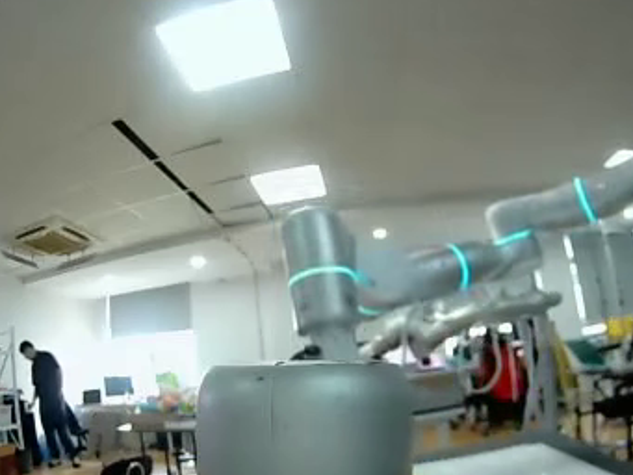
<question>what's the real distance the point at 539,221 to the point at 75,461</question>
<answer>4.90 meters</answer>
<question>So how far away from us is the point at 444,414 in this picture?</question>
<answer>1.45 meters</answer>
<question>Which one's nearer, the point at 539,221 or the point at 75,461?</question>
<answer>the point at 539,221</answer>
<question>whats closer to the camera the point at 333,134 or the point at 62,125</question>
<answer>the point at 62,125</answer>
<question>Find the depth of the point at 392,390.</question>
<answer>0.08 meters</answer>
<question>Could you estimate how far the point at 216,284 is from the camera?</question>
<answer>5.03 meters</answer>
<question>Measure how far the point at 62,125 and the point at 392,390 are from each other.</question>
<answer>2.80 meters</answer>
